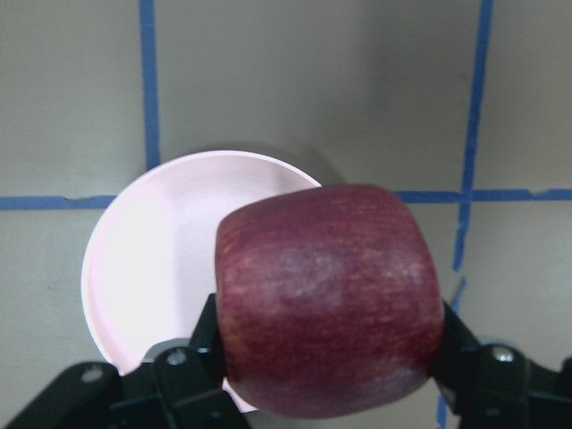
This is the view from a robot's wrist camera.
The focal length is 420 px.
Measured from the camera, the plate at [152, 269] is 30.8 centimetres away.
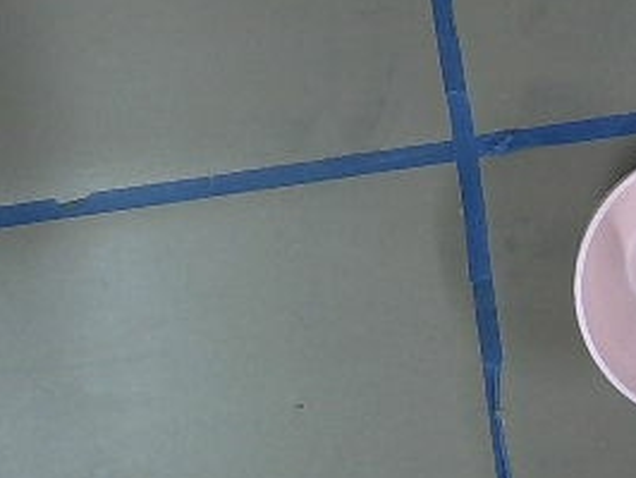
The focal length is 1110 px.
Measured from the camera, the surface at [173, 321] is 52.4 centimetres away.
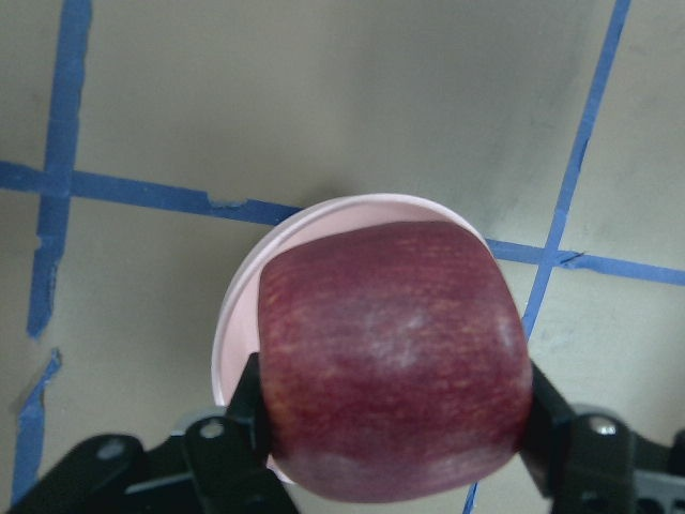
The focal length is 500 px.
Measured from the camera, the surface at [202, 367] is 22.6 centimetres away.
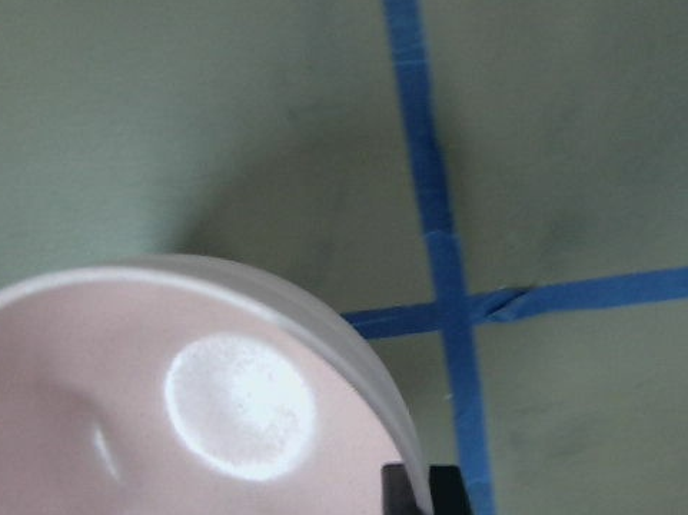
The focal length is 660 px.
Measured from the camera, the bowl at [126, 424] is 19.8 centimetres away.
